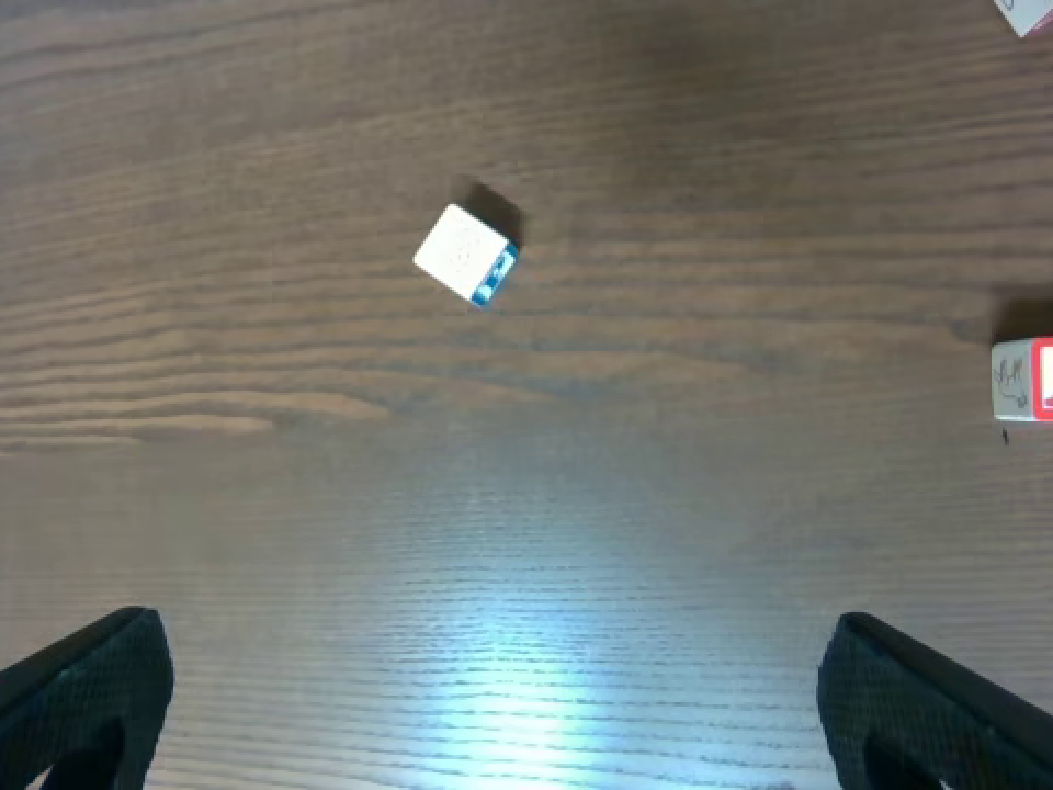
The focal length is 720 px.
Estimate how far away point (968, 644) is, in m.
0.285
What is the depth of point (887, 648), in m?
0.081
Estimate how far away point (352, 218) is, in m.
0.340
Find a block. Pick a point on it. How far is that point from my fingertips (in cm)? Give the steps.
Where the fingertips would meet: at (480, 649), depth ≈ 9.5 cm
Block: at (466, 255), depth ≈ 29.6 cm
Forward = object depth − fingertip depth = 29.6 − 9.5 = 20.1 cm
Right of the fingertips ≈ -0.8 cm
Down from the fingertips ≈ -9.3 cm
Total distance = √(forward² + right² + down²) = √(20.1² + (-0.8)² + (-9.3)²) = 22.2 cm
